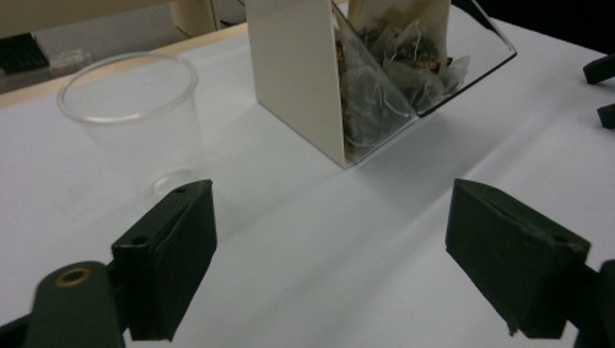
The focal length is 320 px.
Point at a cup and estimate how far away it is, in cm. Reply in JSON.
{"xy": [126, 97], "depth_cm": 20.0}
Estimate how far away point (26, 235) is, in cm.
21.2
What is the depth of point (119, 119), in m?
0.147
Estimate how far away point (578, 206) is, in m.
0.240
